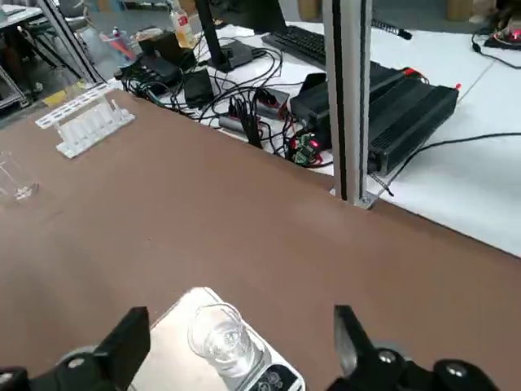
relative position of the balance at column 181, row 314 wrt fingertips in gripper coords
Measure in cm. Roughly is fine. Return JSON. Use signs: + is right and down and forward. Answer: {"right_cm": -10, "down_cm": 13, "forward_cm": 25}
